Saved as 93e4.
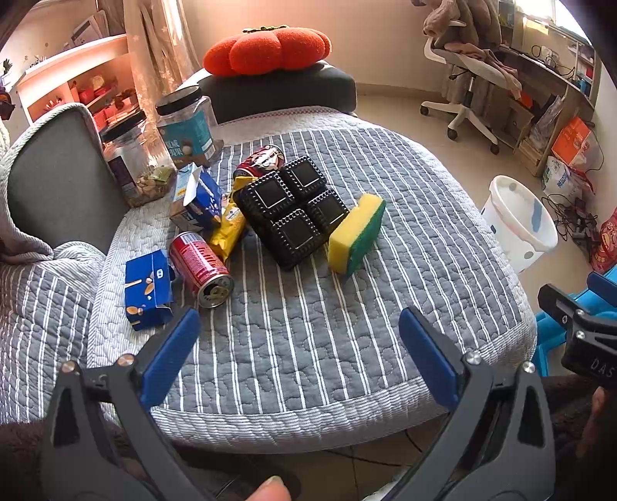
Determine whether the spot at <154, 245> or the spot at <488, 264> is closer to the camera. the spot at <488, 264>
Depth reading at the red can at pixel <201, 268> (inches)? approximately 9.2 inches
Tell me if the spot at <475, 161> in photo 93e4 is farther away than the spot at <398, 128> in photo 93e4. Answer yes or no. no
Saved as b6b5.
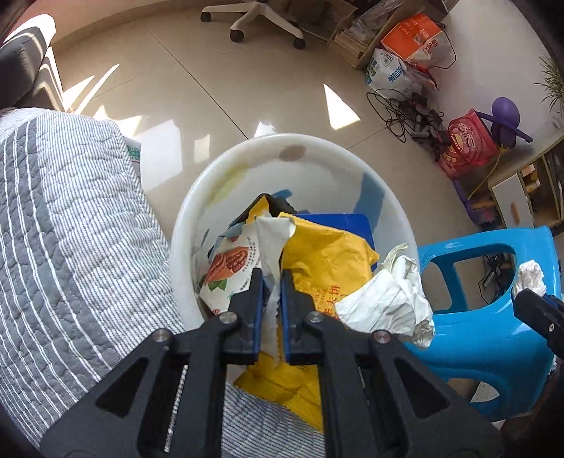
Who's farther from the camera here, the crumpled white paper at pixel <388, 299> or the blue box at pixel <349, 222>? the blue box
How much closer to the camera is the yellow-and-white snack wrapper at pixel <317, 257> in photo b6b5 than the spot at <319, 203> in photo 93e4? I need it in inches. 6.2 inches
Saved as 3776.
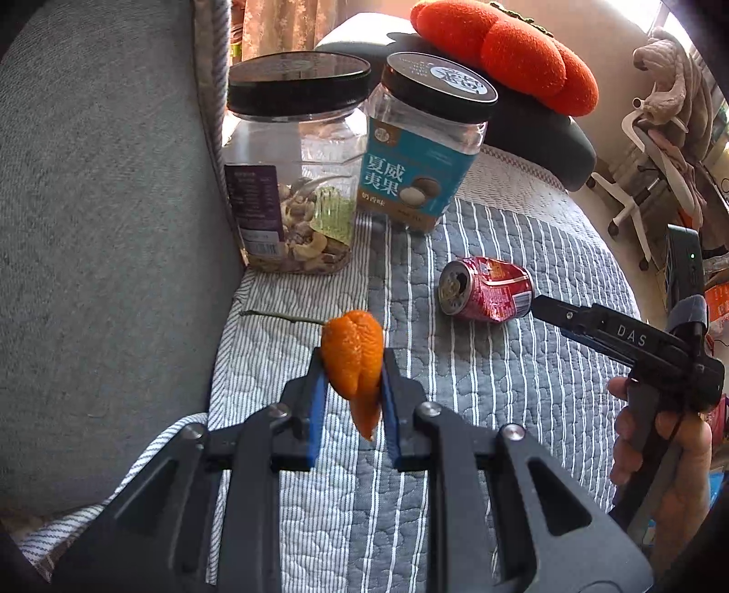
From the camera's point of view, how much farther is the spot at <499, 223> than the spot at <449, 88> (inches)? approximately 6.2 inches
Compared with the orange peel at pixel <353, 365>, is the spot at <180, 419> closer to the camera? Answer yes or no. no
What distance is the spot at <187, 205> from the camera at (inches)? approximately 4.5 inches
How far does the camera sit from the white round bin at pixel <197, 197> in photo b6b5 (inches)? approximately 4.4 inches
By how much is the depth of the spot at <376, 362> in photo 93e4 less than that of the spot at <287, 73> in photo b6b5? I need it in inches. 18.9 inches
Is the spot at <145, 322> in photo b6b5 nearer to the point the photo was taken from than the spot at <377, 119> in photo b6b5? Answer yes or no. yes
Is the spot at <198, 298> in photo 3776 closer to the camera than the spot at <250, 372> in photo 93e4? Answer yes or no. yes
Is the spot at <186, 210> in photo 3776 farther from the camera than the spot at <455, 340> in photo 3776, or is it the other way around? the spot at <455, 340> in photo 3776
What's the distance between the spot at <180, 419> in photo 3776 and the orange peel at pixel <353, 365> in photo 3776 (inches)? approximately 4.7 inches
